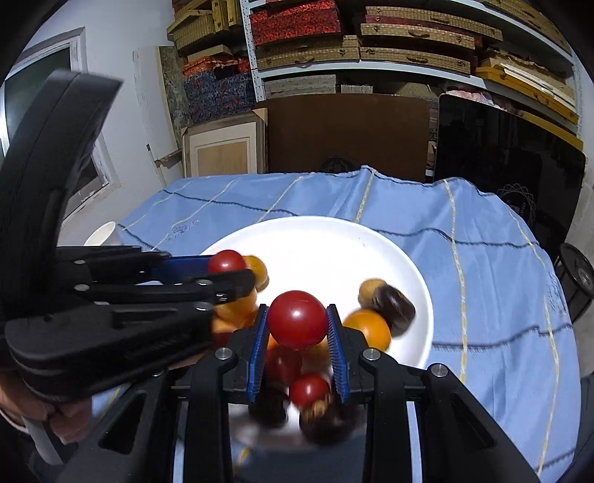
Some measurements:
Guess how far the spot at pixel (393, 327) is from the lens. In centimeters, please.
16.8
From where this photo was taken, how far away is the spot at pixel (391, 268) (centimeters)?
22.5
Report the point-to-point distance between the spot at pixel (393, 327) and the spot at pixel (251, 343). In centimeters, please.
13.0
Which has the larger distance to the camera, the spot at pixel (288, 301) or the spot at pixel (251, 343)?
spot at pixel (288, 301)
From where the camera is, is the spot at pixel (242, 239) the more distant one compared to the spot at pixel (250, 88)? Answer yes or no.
no
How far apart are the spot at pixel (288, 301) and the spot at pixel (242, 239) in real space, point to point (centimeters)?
18.9
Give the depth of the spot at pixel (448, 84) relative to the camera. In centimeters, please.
70.7
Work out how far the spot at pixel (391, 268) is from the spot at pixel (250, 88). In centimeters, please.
133.6
